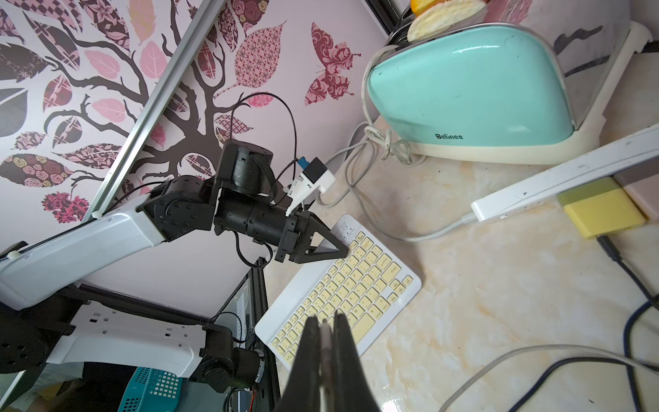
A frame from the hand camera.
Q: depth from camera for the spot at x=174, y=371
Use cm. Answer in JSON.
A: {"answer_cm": 39.5}
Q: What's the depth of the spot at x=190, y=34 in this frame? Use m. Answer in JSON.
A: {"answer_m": 0.463}
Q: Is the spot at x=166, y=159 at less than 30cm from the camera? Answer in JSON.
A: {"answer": false}
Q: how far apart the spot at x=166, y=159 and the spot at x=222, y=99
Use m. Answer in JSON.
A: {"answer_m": 0.198}
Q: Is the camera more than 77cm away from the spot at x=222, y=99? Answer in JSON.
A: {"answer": false}
